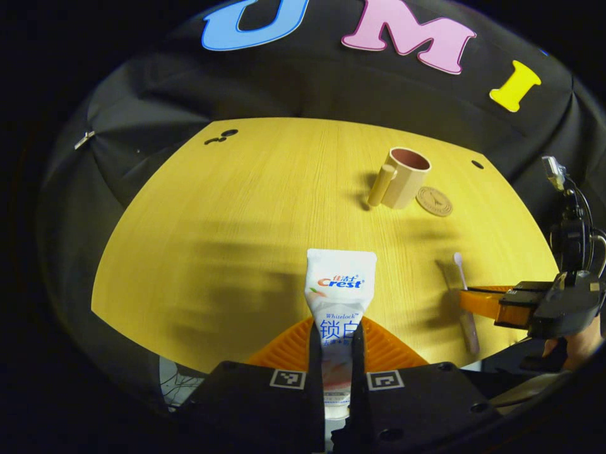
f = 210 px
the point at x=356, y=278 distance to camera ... 0.12 m
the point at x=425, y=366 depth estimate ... 0.06 m
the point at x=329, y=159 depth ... 0.44 m
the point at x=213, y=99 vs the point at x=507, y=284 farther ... The point at x=213, y=99
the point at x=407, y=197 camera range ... 0.32 m
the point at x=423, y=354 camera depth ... 0.18 m
